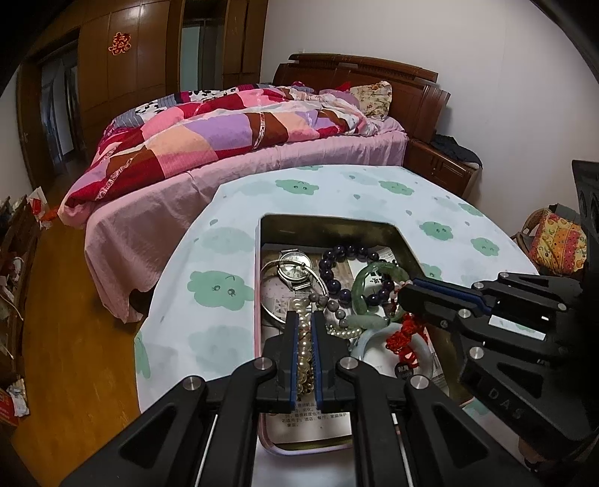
| the bench at [209, 263] z-depth | 0.220 m. |
| the red knot at [405, 333] distance from viewpoint | 0.132 m. |
| camera depth of the pink bed at [231, 165] | 0.751 m. |
| est. distance the watch at [293, 268] to the bench at [209, 263] | 0.086 m. |
| depth at the spot at pixel [343, 111] | 1.208 m. |
| the open tin at [337, 228] camera distance | 0.240 m. |
| nearer item, the spot at pixel [486, 243] vs the watch at [293, 268] | The watch at [293, 268]. |
| depth offset the spot at pixel [129, 251] relative to the spot at pixel [161, 342] | 0.447 m. |
